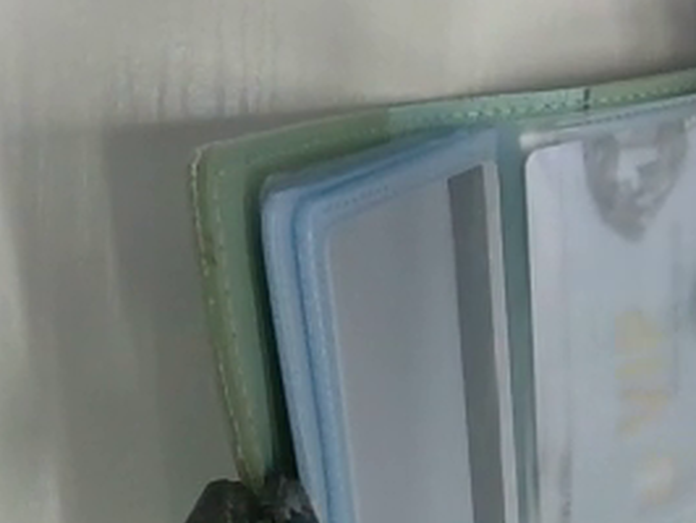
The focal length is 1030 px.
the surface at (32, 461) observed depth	0.16 metres
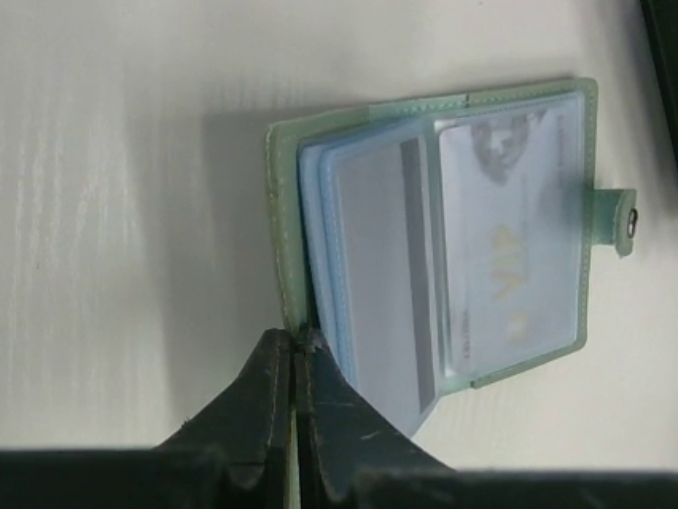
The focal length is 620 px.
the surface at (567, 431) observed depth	0.27 metres
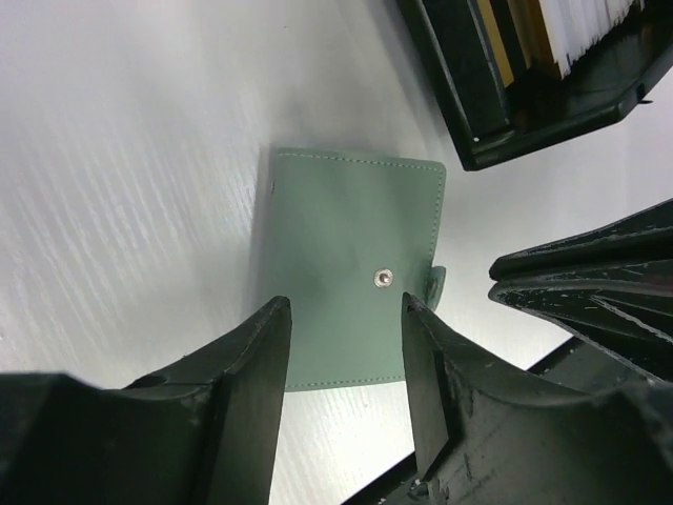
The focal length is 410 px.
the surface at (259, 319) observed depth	0.12 metres
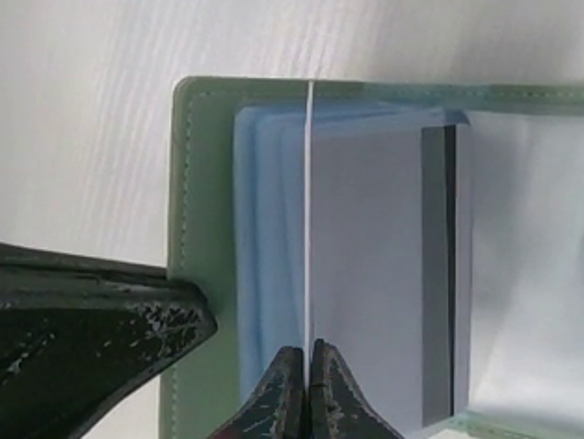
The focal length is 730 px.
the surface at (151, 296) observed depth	0.16 metres
